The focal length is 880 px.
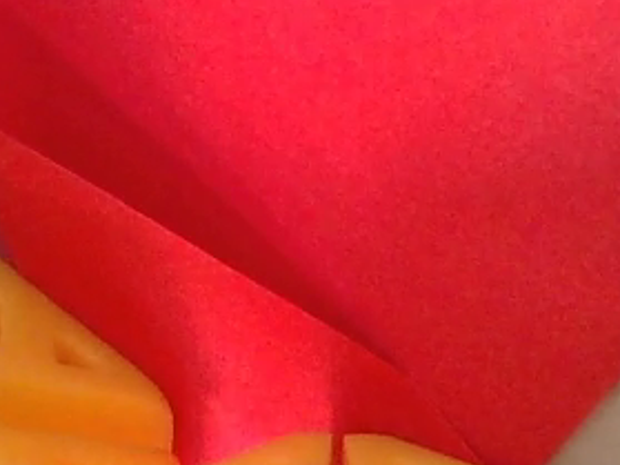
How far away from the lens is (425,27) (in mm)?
70

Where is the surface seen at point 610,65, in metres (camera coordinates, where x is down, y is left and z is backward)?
(-0.012, -0.022, -0.062)

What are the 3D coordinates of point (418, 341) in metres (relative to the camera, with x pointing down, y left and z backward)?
(0.010, -0.010, -0.082)

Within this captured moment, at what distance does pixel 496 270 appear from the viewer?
0.074 metres

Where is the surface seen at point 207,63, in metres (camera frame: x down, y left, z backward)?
(-0.017, 0.010, -0.085)

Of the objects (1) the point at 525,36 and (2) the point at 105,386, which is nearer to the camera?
(1) the point at 525,36

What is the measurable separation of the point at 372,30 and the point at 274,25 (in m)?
0.010

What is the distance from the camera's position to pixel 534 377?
76 millimetres

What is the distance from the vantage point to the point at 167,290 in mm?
100

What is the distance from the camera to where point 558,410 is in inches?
2.98

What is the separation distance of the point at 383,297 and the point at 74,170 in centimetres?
4.4

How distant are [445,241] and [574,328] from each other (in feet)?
0.042

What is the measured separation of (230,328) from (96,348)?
0.071 ft

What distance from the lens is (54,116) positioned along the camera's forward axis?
0.337 ft

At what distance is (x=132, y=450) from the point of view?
0.334ft

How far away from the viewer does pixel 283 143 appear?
8.2 cm

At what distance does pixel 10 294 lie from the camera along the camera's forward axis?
0.109m

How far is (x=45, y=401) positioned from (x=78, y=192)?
0.024m

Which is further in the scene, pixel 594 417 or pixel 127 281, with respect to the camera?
pixel 127 281

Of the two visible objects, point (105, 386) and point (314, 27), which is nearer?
point (314, 27)
